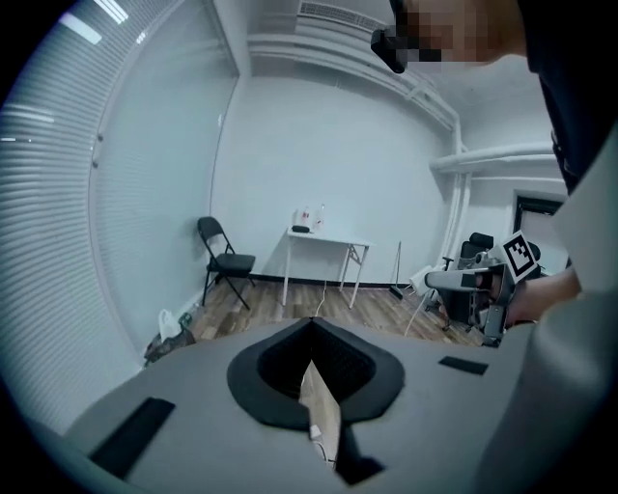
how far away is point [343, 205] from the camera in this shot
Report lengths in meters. 1.727 m
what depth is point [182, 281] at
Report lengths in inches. 38.6 in
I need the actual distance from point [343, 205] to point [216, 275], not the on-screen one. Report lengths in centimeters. 177.6 cm
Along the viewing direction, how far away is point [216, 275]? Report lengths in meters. 1.586 m
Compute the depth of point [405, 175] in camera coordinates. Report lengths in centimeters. 173.4 cm
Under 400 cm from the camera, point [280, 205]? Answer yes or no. Yes
